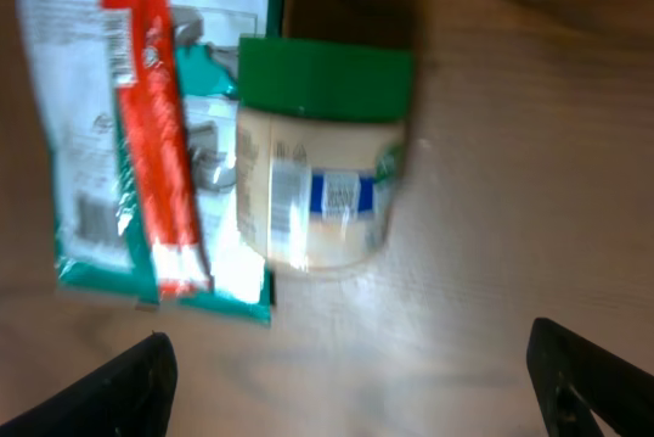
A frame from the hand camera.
**Does the robot need to move its hand up or down, as its camera sees things, to point at the red snack packet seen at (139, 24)?**
up

**need to line up on the white barcode label seen at (289, 174), how much each way**
1.8 cm to the left, 2.8 cm up

**Is the red snack packet located at the right of the gripper, in this picture?**
no

**How much does the wrist need to advance for the fingertips to be even with the white barcode label seen at (289, 174)?**
5.7 cm

